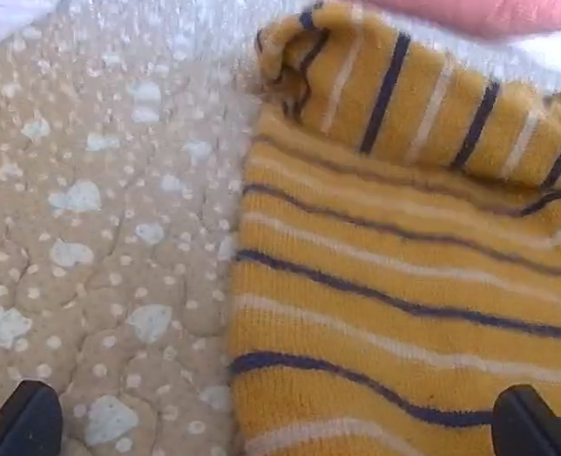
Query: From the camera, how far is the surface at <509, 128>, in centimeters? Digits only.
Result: 22.3
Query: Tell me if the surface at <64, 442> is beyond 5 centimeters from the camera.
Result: Yes
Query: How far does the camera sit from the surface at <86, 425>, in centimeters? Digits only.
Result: 10.2
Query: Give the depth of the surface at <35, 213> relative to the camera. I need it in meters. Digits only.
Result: 0.154
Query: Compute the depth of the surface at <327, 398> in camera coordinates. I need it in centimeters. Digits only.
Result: 10.6
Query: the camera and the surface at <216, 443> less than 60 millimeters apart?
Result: No
